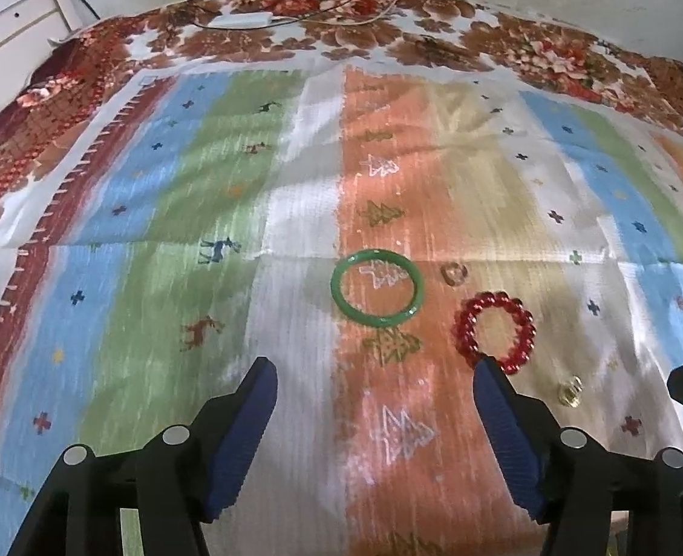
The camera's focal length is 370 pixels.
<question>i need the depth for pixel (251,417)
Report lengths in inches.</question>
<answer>About 3.8 inches.</answer>
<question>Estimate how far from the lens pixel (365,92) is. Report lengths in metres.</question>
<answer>About 0.487 metres.</answer>
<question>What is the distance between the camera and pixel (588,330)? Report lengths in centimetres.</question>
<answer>About 26.6 centimetres.</answer>
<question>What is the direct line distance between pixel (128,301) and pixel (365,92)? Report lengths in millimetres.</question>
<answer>About 414 millimetres.</answer>
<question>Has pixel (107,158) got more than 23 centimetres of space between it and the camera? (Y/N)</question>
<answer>Y.</answer>
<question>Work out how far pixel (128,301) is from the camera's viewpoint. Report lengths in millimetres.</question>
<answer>About 271 millimetres.</answer>
